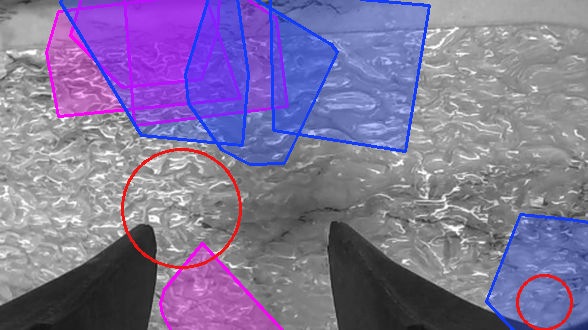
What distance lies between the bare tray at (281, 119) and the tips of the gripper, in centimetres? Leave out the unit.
4.9
